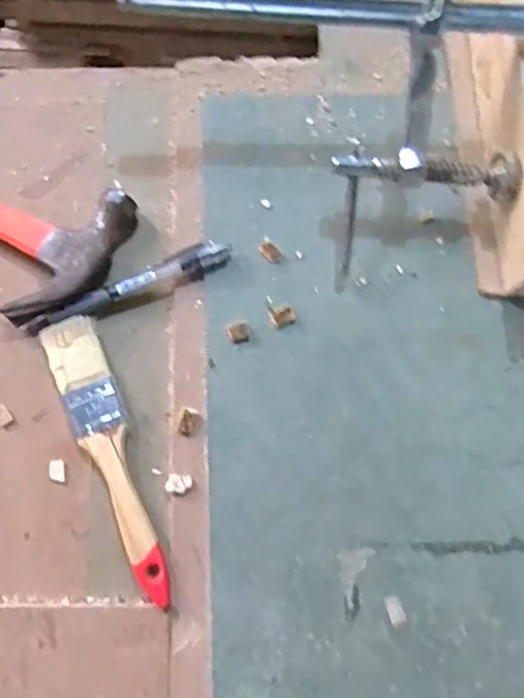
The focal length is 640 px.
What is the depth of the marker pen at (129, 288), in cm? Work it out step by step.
Edges: (28, 335), (230, 246)
Actual size across the line of sight ≈ 13.7 cm
Size in the image = √((230 − 28)² + (335 − 246)²) = 221 px
Distance from the camera = focal length × actual size ÷ size in the image = 640 × 13.7 ÷ 221 = 39.7 cm
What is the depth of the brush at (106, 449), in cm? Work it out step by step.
Edges: (63, 322), (167, 608)
Actual size across the line of sight ≈ 17.9 cm
Size in the image = √((167 − 63)² + (608 − 322)²) = 304 px
Distance from the camera = focal length × actual size ÷ size in the image = 640 × 17.9 ÷ 304 = 37.7 cm
